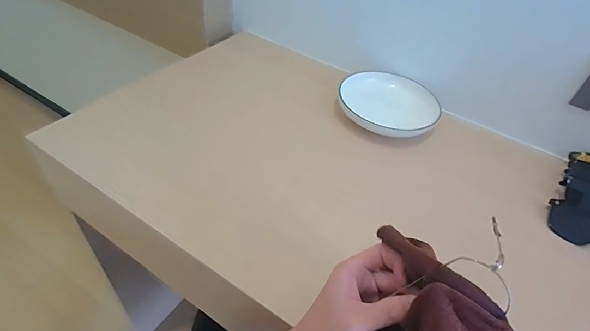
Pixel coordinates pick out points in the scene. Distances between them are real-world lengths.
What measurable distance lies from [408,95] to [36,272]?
5.511ft

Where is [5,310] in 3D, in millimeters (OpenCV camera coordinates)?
(-1204, 603, 1456)

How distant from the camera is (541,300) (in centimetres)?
48.3

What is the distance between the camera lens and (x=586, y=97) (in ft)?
1.675

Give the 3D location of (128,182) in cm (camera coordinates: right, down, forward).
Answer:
(-28.7, 2.9, 60.3)

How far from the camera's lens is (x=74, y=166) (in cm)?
53.2

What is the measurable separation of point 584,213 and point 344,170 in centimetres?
36.7

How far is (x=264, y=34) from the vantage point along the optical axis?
2.726 feet

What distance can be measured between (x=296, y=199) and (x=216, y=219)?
15.6 centimetres

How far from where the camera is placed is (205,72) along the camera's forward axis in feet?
2.205

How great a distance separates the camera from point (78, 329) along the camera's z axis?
63.42 inches

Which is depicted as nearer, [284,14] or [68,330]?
[284,14]

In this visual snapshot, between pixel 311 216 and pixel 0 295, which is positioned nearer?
pixel 311 216

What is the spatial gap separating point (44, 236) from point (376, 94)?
1.590 m

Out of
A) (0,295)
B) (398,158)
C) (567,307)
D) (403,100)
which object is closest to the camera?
(567,307)

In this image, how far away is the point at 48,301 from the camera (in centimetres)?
151.8

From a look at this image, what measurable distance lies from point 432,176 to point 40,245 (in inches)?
64.41

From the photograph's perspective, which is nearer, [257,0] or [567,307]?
[567,307]

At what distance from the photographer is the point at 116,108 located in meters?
0.566

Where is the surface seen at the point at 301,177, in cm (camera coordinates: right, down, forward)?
(1.3, 2.4, 67.7)

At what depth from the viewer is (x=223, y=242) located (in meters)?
0.659

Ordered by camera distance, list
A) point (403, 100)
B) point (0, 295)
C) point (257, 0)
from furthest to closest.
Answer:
point (0, 295) → point (257, 0) → point (403, 100)

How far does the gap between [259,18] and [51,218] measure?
1340 mm
